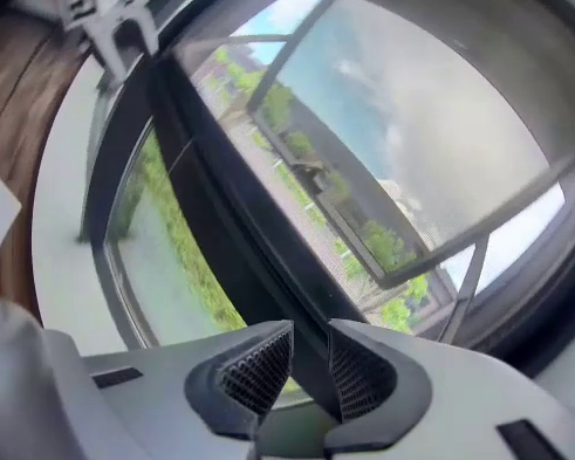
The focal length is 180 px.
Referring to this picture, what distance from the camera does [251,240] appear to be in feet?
0.643

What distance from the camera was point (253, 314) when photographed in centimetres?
20.0

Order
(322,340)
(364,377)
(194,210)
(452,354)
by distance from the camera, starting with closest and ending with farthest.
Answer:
(452,354) → (364,377) → (322,340) → (194,210)

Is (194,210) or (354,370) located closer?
(354,370)

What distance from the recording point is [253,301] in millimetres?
197

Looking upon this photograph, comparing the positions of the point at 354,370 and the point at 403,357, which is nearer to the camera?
the point at 403,357

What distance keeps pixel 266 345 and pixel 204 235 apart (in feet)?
0.587

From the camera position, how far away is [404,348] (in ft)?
0.188

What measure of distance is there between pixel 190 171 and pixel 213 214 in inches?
3.10

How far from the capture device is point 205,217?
0.220m

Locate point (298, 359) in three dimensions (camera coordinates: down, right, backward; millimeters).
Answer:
(153, 9, -180)

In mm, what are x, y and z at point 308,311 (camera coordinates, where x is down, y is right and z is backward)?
(86, 21, -174)

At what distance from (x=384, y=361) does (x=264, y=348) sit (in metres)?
0.059

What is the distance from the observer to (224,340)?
76mm

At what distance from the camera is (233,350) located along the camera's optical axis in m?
0.069

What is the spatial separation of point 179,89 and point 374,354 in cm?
45.4

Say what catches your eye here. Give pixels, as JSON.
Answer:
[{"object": "screen", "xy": [490, 159]}]

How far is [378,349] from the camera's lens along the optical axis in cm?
6.3
